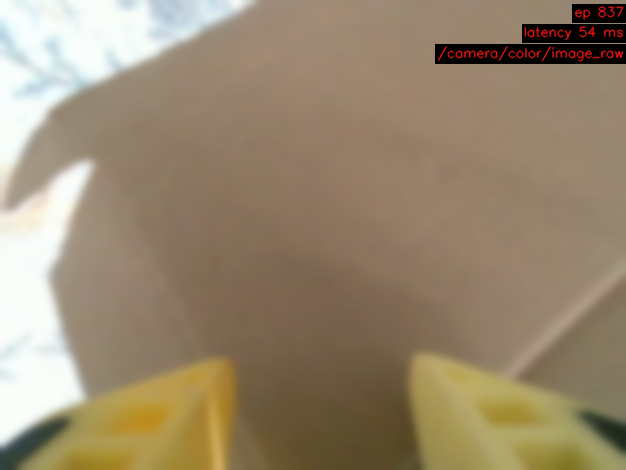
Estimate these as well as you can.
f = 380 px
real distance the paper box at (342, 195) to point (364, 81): 57 millimetres
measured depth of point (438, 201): 126 millimetres
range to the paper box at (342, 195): 135 millimetres
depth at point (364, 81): 159 millimetres
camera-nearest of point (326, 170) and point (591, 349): point (591, 349)
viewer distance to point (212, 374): 80 millimetres
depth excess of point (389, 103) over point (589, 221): 36 millimetres
